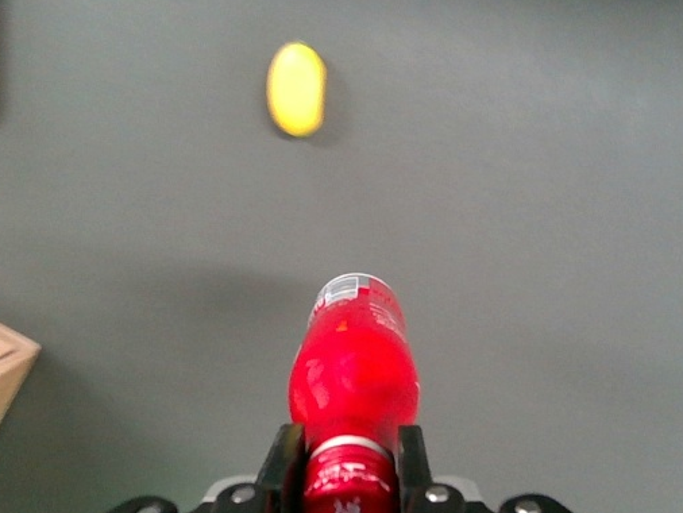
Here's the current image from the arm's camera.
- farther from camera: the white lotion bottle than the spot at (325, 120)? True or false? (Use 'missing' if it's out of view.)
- missing
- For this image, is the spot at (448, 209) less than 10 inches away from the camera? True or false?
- false
